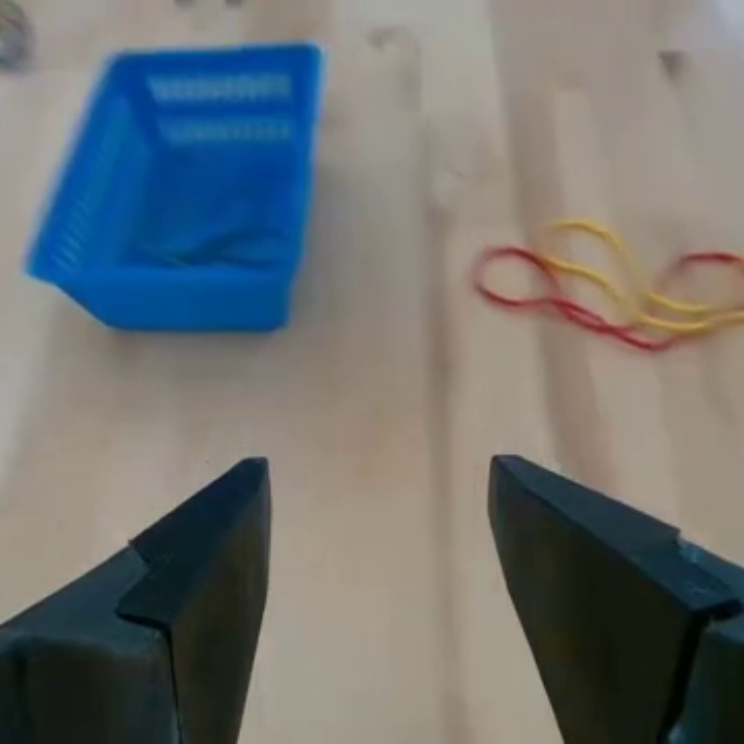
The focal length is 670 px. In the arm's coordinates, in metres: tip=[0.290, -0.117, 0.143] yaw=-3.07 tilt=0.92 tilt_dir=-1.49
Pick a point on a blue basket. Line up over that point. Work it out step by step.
Blue basket: pixel (168, 246)
Going straight down, the gripper lands at: (353, 664)
Gap right in the image ≈ -0.089 m
Gap up in the image ≈ 0.204 m
Image right, in the arm's axes = (cos(yaw), sin(yaw)) = (cos(-3.07), sin(-3.07)) = (-0.997, -0.072)
Image up, in the arm's axes = (-sin(yaw), cos(yaw)) = (0.072, -0.997)
Move = gap right × image right + gap up × image up = -0.089 × (-0.997, -0.072) + 0.204 × (0.072, -0.997) = (0.103, -0.197) m
Goal = tip + move = (0.290, -0.117) + (0.103, -0.197) = (0.393, -0.314) m
Length of the move = √(0.103² + (-0.197)²) = 0.222 m
Lined up to begin with (within 0.02 m)? 0.222 ≥ 0.02, so no
